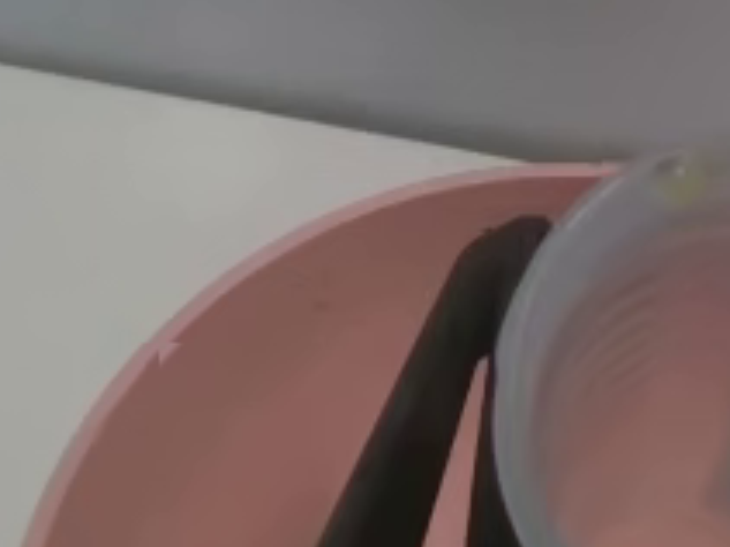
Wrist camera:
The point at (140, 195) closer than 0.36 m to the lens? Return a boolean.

True

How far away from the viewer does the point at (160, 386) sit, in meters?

0.173 m

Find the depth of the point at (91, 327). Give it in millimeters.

265 mm

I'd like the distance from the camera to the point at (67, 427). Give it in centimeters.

25.1 cm

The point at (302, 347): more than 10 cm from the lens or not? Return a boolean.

True

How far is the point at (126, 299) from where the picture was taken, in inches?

10.6 in

